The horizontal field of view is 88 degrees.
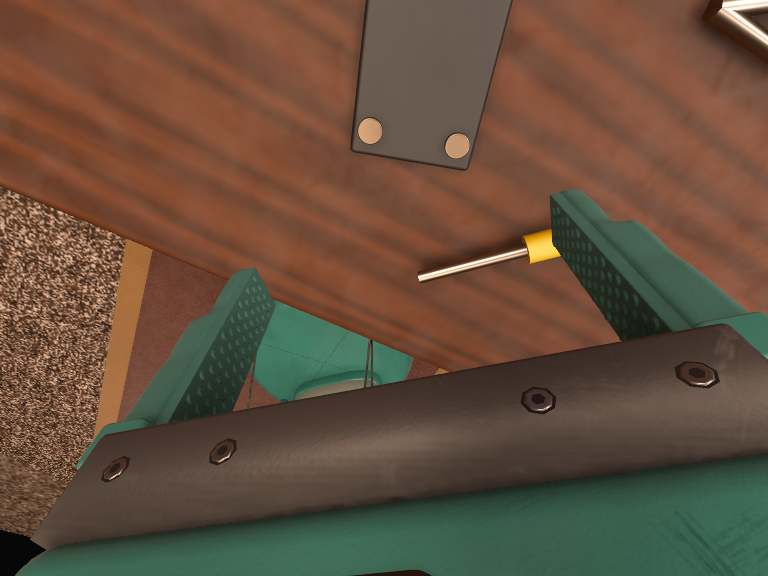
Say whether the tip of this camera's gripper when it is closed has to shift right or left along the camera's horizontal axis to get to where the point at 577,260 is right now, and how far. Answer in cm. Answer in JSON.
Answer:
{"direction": "right", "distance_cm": 5.3}

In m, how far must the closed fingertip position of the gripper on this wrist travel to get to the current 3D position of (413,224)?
0.220

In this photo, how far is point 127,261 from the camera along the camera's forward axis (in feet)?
4.193

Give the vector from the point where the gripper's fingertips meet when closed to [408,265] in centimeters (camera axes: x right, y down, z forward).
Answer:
(1.8, -0.9, 23.6)

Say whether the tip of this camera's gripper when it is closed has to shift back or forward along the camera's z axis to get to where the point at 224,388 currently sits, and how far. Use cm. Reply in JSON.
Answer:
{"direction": "back", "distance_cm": 3.3}

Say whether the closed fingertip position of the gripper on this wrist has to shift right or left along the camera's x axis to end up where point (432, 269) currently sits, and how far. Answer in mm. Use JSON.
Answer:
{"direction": "right", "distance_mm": 39}

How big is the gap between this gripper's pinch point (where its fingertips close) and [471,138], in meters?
0.207

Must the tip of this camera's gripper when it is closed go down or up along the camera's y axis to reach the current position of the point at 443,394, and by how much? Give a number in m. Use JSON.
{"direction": "down", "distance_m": 0.029}

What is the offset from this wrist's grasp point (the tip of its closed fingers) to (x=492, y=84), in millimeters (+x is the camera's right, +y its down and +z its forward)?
(77, -143, 152)

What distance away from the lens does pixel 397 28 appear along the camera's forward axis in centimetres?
28.1

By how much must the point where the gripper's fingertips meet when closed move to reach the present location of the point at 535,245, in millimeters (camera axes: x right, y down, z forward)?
(126, -24, 195)

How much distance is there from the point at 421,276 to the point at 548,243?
11.4 centimetres

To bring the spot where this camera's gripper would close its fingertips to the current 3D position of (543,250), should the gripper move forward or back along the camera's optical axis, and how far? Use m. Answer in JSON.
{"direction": "forward", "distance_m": 0.195}

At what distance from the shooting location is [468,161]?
0.327 m

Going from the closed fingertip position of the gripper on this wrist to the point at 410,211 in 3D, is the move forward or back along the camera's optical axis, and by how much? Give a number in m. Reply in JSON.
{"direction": "forward", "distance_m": 0.207}

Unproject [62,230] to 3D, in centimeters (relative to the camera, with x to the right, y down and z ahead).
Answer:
(-101.1, -18.1, 125.3)

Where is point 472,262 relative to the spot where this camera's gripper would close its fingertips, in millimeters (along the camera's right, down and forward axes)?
(75, -11, 212)

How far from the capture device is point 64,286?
136.5cm
